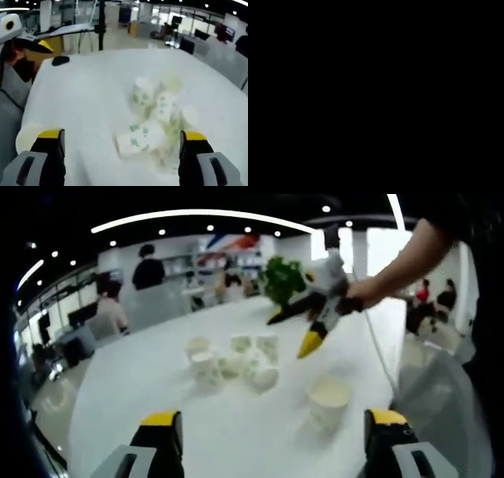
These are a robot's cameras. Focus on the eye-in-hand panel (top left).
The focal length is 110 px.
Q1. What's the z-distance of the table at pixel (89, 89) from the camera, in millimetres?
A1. 350 millimetres.

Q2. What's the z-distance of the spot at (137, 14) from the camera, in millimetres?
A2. 4492 millimetres.

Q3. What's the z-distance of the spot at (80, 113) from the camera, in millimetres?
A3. 268 millimetres.

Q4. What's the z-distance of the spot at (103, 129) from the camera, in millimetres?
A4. 242 millimetres.

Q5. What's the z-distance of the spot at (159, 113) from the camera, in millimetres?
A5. 227 millimetres.

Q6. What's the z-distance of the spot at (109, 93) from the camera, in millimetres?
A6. 341 millimetres.

